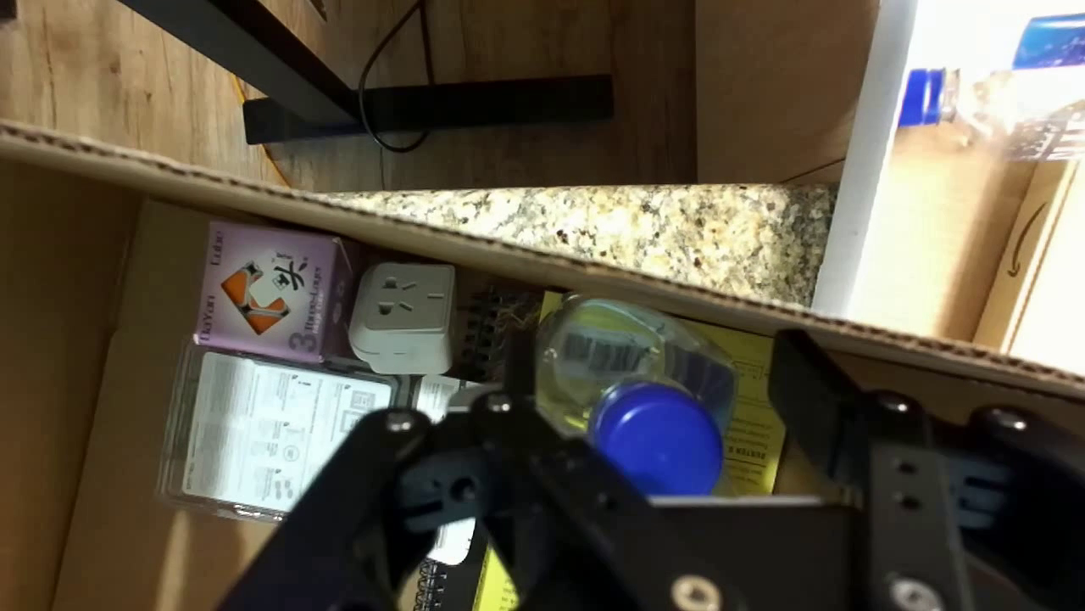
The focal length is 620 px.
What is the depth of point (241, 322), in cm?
29.7
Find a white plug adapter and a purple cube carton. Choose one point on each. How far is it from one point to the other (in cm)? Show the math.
White plug adapter: pixel (403, 314), depth: about 31.0 cm
Purple cube carton: pixel (270, 293), depth: about 29.6 cm
Difference in the image plane: about 6.1 cm
Depth difference = 31.0 - 29.6 = 1.4 cm
Distance = sqrt(difference in the image plane^2 + depth difference^2) = sqrt(6.1^2 + 1.4^2) = 6.3 cm
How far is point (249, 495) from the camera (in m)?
0.340
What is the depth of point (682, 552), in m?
0.075
